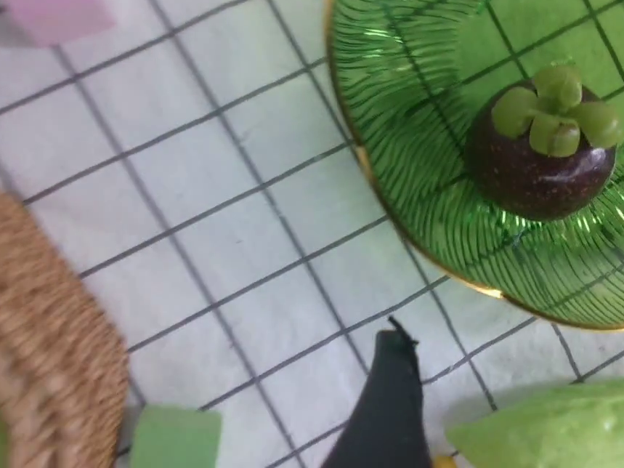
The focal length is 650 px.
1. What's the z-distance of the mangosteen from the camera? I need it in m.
0.272 m
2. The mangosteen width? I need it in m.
0.064 m
